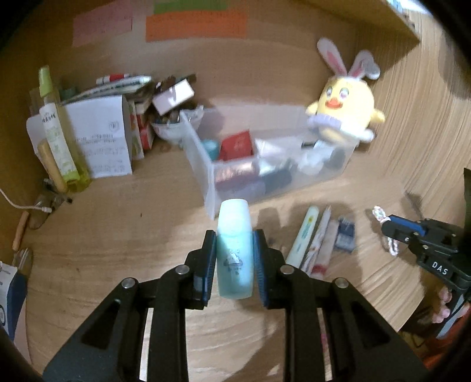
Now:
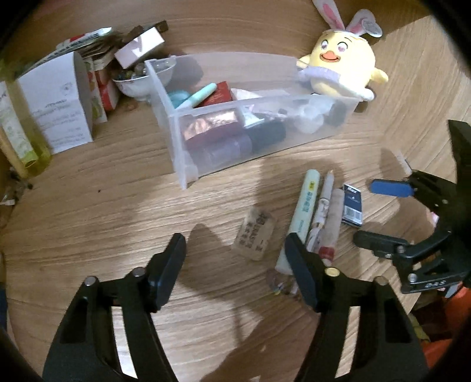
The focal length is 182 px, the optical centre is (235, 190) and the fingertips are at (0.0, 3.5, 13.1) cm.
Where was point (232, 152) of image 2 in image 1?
[250, 193]
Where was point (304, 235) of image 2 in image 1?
[301, 256]
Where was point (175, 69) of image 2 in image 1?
[203, 118]
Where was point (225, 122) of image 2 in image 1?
[244, 171]
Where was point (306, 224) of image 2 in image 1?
[304, 247]
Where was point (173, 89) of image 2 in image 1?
[203, 137]
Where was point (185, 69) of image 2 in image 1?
[212, 119]
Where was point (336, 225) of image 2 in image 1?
[329, 249]
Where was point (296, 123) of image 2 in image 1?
[301, 169]
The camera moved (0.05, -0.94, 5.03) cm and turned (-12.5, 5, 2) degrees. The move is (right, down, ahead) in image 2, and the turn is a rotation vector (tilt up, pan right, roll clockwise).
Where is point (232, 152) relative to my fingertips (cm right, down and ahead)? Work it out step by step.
Match in image 1: (250, 193)
Lens distortion: small
Without the rotation = (250, 193) rotated by (12.5, -5, -2) degrees = (234, 153)
Parallax in x = 234 − 232 = 2 px, too small to triangulate
Estimated depth ≈ 15.9 cm
Right of the camera = (x − centre x) × depth ÷ focal length = (232 − 235) × 15.9 ÷ 182 = -0.3 cm
Down from the camera = (y − centre y) × depth ÷ focal length = (152 − 190) × 15.9 ÷ 182 = -3.3 cm
From the fingertips = (right, down, depth) − fingertips = (-0.3, -3.3, 15.9) − (0.0, 3.5, 13.1) = (-0.3, -6.8, 2.8) cm
Between the fingers? no
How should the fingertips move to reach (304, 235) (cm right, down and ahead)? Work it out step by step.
Match in image 1: (301, 256)
Lens distortion: too large to triangulate
Estimated depth ≈ 13.2 cm
Right of the camera ≈ 5.4 cm
Down from the camera ≈ 3.5 cm
From the fingertips = (right, down, depth) − fingertips = (5.4, 3.5, 13.2) − (0.0, 3.5, 13.1) = (5.4, 0.0, 0.1) cm
Between the fingers? no
